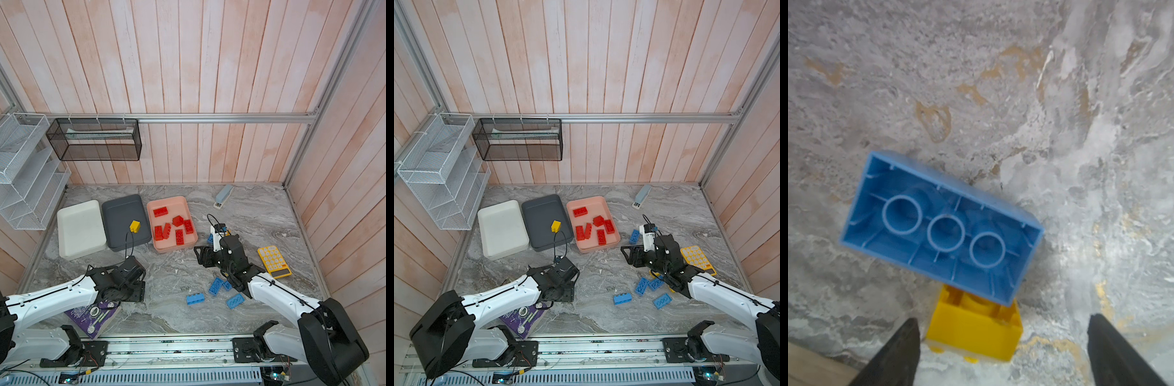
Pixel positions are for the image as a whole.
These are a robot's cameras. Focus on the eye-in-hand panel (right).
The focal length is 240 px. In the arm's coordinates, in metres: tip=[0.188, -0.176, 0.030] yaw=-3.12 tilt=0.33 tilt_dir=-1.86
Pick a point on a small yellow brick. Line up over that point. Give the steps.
Small yellow brick: pixel (976, 334)
Spot straight below the gripper: (1002, 332)
Error right in the picture ≈ -0.010 m
Error up in the picture ≈ 0.003 m
Picture right, in the arm's axes = (cos(yaw), sin(yaw)) = (cos(-3.12), sin(-3.12)) = (-1.000, -0.022)
Picture up, in the arm's axes = (-sin(yaw), cos(yaw)) = (0.022, -1.000)
Move = error right × picture right + error up × picture up = -0.010 × (-1.000, -0.022) + 0.003 × (0.022, -1.000) = (0.010, -0.003) m
Target = tip + move = (0.188, -0.176) + (0.010, -0.003) = (0.198, -0.179) m
Length of the move = √(0.010² + (-0.003)²) = 0.010 m
Lined up to begin with (within 0.02 m)? 0.010 < 0.02, so yes
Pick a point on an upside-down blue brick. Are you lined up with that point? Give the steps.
Upside-down blue brick: pixel (942, 226)
Spot straight below the gripper: (1002, 332)
Error right in the picture ≈ -0.021 m
Error up in the picture ≈ 0.038 m
Picture right, in the arm's axes = (cos(yaw), sin(yaw)) = (cos(-3.12), sin(-3.12)) = (-1.000, -0.022)
Picture up, in the arm's axes = (-sin(yaw), cos(yaw)) = (0.022, -1.000)
Move = error right × picture right + error up × picture up = -0.021 × (-1.000, -0.022) + 0.038 × (0.022, -1.000) = (0.022, -0.038) m
Target = tip + move = (0.188, -0.176) + (0.022, -0.038) = (0.210, -0.214) m
Length of the move = √(0.022² + (-0.038)²) = 0.044 m
Lined up (within 0.02 m)? 0.044 ≥ 0.02, so no
